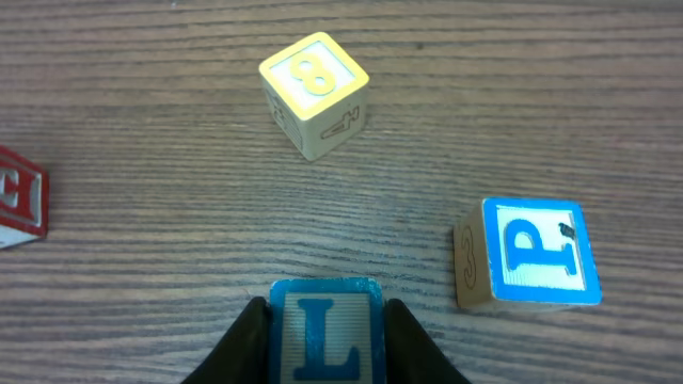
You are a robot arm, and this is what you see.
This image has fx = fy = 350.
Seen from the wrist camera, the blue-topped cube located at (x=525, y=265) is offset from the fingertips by 5.2 centimetres right.
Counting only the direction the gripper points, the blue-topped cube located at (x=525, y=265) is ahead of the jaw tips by 0.7 centimetres.
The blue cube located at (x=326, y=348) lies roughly 1.0 centimetres from the fingertips.
